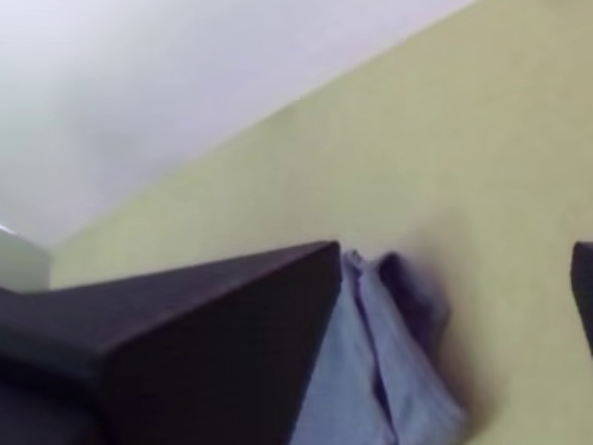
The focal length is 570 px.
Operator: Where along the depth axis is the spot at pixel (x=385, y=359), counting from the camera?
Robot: Close to 39.5 centimeters.
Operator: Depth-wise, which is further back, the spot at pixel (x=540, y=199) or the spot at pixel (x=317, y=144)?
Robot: The spot at pixel (x=317, y=144) is the farther one.
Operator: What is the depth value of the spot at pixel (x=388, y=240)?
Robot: Looks like 44.0 centimeters.
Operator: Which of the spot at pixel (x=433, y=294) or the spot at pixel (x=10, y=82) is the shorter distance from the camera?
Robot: Looks like the spot at pixel (x=433, y=294).
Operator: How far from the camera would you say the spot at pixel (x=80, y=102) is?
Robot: The depth is 78.5 centimeters.
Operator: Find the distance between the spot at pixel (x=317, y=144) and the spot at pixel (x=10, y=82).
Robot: approx 50.4 centimeters
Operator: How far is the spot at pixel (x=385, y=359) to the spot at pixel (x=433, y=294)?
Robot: 5.8 centimeters or so.
